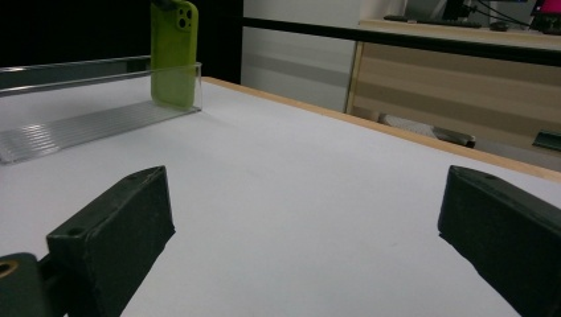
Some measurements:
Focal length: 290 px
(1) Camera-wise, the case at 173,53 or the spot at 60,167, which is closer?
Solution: The spot at 60,167.
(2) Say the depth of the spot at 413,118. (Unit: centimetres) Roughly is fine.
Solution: About 138 cm.
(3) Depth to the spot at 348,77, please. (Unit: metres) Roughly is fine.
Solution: About 1.47 m.
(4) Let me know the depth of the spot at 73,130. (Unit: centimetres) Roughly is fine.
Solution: About 33 cm.
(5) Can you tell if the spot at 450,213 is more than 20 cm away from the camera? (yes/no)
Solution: No.
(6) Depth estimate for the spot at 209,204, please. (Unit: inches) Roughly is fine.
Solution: About 10 in.
